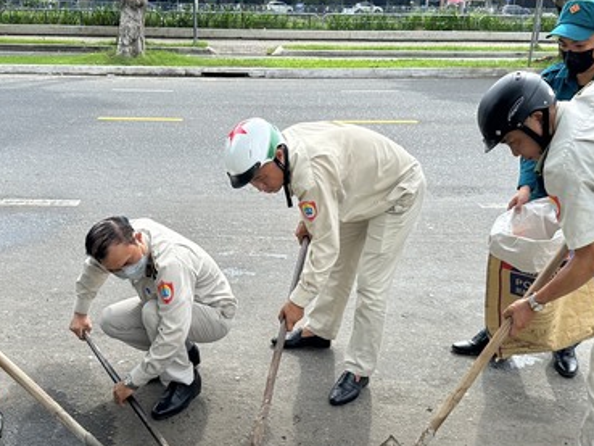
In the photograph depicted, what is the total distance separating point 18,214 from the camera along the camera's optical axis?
576cm

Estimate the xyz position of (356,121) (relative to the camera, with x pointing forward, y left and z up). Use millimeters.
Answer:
(9927, -795, 1359)

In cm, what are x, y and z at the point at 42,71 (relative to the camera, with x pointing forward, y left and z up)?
(1460, 512, 304)

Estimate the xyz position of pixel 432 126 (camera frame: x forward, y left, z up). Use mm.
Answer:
(9537, -1736, 1237)

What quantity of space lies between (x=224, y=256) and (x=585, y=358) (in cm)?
240

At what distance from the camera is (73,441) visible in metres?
3.10

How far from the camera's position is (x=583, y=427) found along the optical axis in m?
2.87

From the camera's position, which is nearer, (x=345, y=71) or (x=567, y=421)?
(x=567, y=421)

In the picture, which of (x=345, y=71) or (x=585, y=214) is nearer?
(x=585, y=214)

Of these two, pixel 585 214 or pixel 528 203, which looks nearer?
pixel 585 214

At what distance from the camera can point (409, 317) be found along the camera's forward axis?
14.2 ft

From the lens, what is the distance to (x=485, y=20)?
2909cm

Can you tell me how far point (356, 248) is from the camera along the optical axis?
3.80m

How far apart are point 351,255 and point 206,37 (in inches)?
938

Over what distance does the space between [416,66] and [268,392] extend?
14143 mm

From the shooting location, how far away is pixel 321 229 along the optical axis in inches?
120

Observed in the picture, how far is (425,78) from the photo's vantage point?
15.5 m

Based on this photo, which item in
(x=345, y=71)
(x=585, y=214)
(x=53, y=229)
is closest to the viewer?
(x=585, y=214)

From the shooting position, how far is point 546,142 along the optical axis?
2600mm

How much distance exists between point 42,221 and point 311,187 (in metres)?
3.32

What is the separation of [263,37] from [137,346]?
2401 centimetres

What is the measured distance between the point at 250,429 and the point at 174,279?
0.77 m

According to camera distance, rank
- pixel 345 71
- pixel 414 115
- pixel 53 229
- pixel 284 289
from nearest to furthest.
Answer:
pixel 284 289 → pixel 53 229 → pixel 414 115 → pixel 345 71
